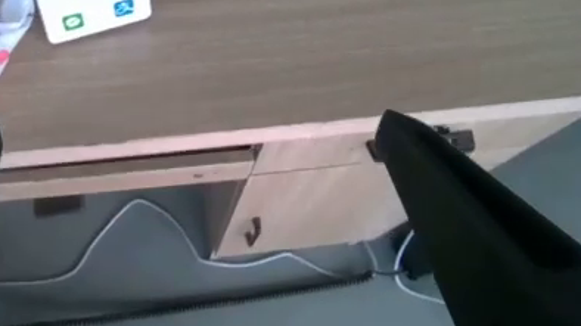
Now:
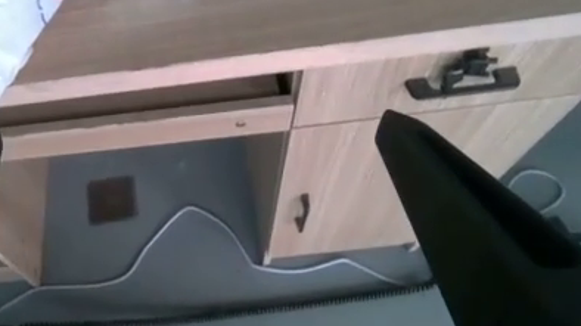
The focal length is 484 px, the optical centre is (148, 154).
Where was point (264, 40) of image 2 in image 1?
[228, 115]
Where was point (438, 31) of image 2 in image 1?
hidden
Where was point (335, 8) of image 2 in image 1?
[302, 78]
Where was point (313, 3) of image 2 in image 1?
[279, 71]
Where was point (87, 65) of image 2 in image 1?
[34, 139]
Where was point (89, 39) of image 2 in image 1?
[35, 104]
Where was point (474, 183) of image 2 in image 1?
on the gripper
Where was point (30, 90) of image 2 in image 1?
out of view
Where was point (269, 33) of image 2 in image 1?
[232, 106]
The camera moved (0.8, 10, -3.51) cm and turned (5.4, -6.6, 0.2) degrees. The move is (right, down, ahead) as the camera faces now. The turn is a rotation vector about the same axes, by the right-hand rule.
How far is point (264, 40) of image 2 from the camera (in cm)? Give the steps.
In image 1: (228, 115)
Lens distortion: small
Without the rotation = (228, 115) rotated by (-5.4, 6.6, -0.2) degrees = (286, 160)
Parallax in y = 160 − 40 = 120 px
Pixels from centre = 160 − 154 = 6 px
Depth = (focal length × move down − pixels from centre × move ahead) / parallax = (484 × 10 − 6 × (-3.51)) / 120 = (4840 − (-21.06)) / 120 = 4861.06 / 120 = 40.5 cm
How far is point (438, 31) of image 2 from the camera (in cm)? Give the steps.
In image 1: hidden, so can't triangulate
Estimated depth ≈ 38.3 cm
